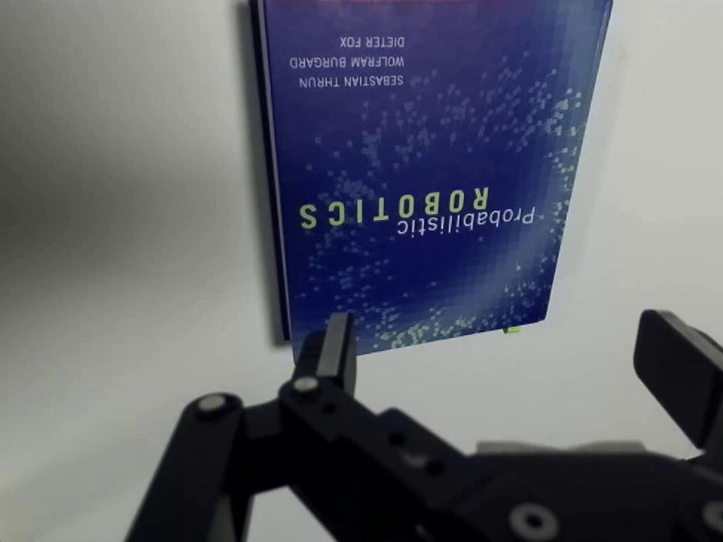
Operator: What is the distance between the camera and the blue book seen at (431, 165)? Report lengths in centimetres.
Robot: The blue book seen at (431, 165) sits about 31.9 centimetres away.
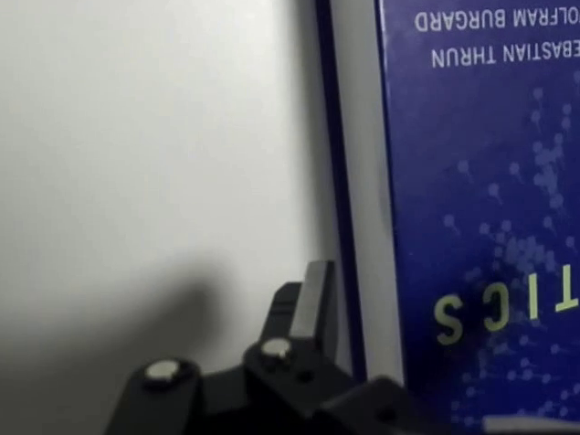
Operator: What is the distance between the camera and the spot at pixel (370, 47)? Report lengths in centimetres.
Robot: The spot at pixel (370, 47) sits about 16.7 centimetres away.
